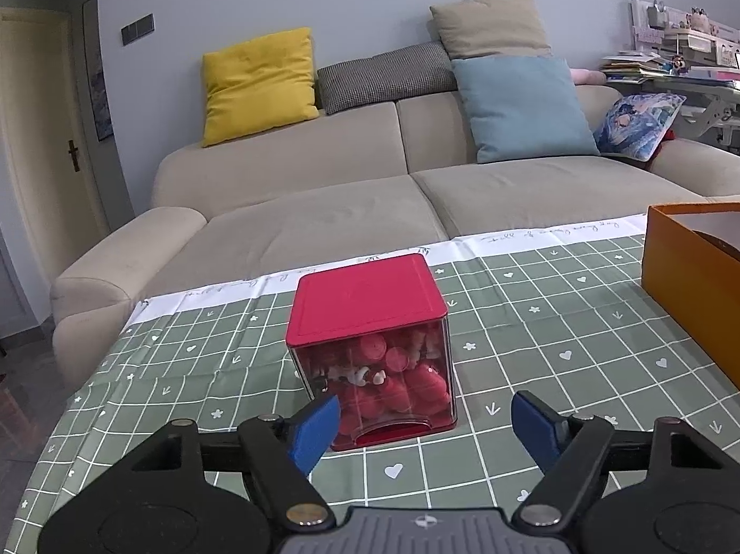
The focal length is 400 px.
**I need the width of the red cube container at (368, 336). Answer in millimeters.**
115 millimeters wide.

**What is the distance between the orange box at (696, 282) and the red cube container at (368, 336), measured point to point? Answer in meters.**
0.347 meters

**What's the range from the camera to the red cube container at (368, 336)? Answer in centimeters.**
About 28.0 centimeters from the camera.

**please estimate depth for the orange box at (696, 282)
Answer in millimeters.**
Estimated at 356 millimeters.

